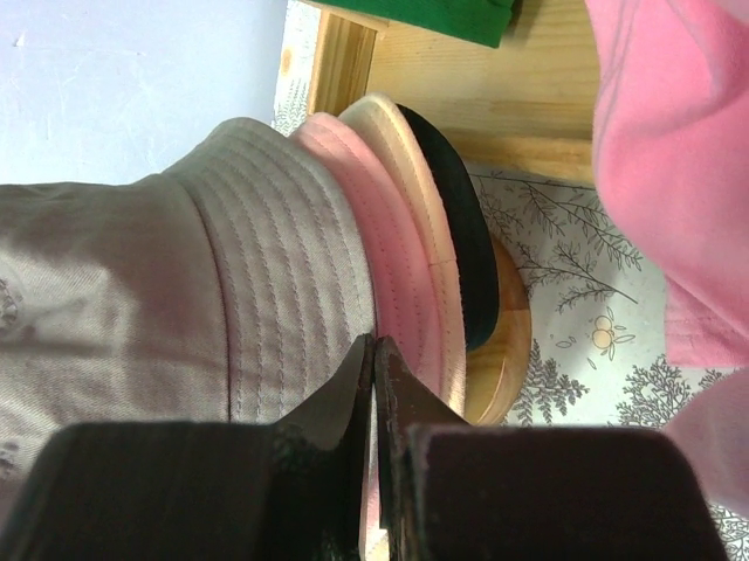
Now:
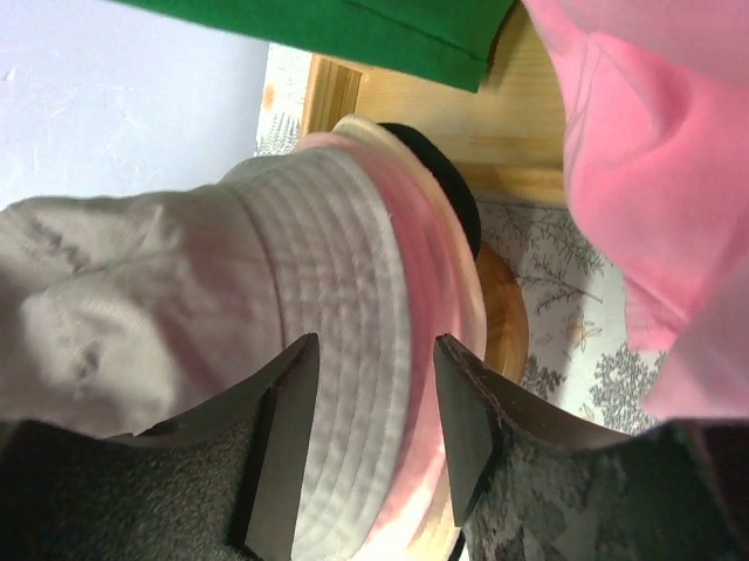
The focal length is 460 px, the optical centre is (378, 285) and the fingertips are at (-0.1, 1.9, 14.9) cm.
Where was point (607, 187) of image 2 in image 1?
[646, 162]
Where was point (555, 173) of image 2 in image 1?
[583, 145]
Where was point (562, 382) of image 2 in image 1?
[584, 394]
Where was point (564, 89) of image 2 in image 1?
[600, 38]
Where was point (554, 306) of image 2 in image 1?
[579, 304]
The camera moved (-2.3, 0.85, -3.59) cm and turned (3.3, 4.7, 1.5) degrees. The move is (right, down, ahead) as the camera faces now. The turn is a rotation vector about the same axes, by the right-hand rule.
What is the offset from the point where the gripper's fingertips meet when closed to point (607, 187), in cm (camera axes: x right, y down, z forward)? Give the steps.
Match in image 1: (646, 162)
Lens distortion: small
With the camera's turn undone = (646, 162) rotated by (-3.3, -4.7, -1.5) degrees = (592, 188)
Disparity in x = 592 - 607 = -15 px
Pixels from centre = 592 - 378 = 214 px
Depth = (focal length * move right - pixels from centre * move ahead) / disparity = (460 * (-2.3) - 214 * (-3.59)) / (-15) = (-1058 - (-768.26)) / (-15) = -289.74 / (-15) = 19.3 cm
Right of the camera = (x - centre x) * depth / focal length = (607 - 378) * 19.3 / 460 = 9.6 cm
Down from the camera = (y - centre y) * depth / focal length = (187 - 285) * 19.3 / 460 = -4.1 cm
From the fingertips = (right, down, depth) - fingertips = (9.6, -4.1, 19.3) - (-0.1, 1.9, 14.9) = (9.7, -6.0, 4.4) cm
Between the fingers? no
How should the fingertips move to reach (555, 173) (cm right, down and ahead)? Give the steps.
Match in image 1: (583, 145)
Lens distortion: small
With the camera's turn undone = (583, 145) rotated by (-3.3, -4.7, -1.5) degrees = (533, 173)
Disparity in x = 533 - 555 = -22 px
Pixels from centre = 533 - 378 = 155 px
Depth = (focal length * move right - pixels from centre * move ahead) / disparity = (460 * (-2.3) - 155 * (-3.59)) / (-22) = (-1058 - (-556.45)) / (-22) = -501.55 / (-22) = 22.8 cm
Right of the camera = (x - centre x) * depth / focal length = (555 - 378) * 22.8 / 460 = 8.8 cm
Down from the camera = (y - centre y) * depth / focal length = (173 - 285) * 22.8 / 460 = -5.6 cm
From the fingertips = (right, down, depth) - fingertips = (8.8, -5.6, 22.8) - (-0.1, 1.9, 14.9) = (8.9, -7.5, 7.9) cm
Between the fingers? no
